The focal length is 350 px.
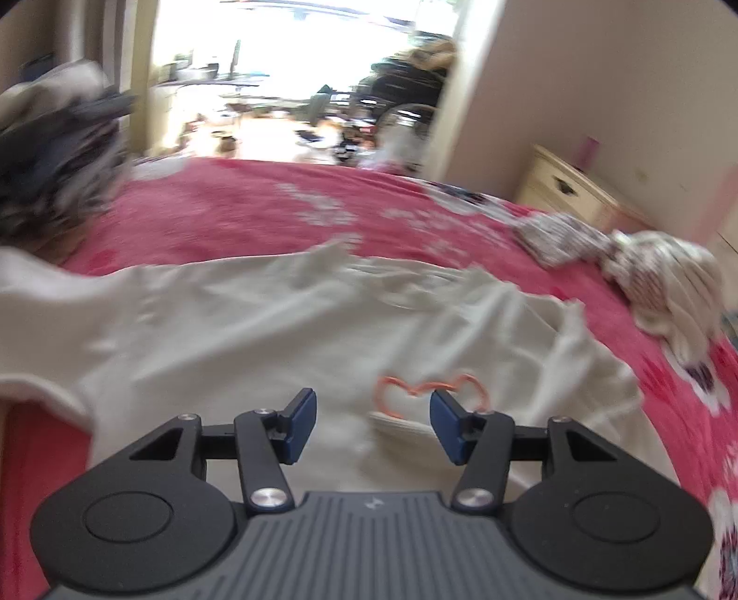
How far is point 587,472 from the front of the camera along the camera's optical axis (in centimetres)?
6.1

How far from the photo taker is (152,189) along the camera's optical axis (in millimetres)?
421

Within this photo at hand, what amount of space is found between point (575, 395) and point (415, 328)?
183 millimetres

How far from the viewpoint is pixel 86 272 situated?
0.284 metres

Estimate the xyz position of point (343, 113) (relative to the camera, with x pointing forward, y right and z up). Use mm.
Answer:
(1911, -152, 1125)

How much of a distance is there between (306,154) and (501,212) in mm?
1695

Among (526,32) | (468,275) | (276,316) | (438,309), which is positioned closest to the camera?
(276,316)

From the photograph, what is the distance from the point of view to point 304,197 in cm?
48.4

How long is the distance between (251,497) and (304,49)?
10.262 feet

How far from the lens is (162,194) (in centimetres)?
41.7

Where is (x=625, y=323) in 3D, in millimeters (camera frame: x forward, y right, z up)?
(482, 436, -35)

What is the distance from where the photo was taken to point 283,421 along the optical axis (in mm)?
100

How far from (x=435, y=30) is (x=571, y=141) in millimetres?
1366

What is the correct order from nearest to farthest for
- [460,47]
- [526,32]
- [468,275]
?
[468,275], [526,32], [460,47]

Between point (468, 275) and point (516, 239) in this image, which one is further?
point (516, 239)

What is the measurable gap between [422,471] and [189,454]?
18.9 cm

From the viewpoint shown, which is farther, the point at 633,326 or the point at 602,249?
the point at 602,249

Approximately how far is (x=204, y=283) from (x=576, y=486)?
0.328 metres

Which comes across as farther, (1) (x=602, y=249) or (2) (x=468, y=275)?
(1) (x=602, y=249)

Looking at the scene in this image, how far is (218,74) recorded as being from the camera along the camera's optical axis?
1.448 metres

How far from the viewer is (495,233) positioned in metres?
0.562

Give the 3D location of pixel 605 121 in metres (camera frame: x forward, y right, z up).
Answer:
(1.342, 1.223, 0.945)

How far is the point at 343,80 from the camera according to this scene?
2.536 metres
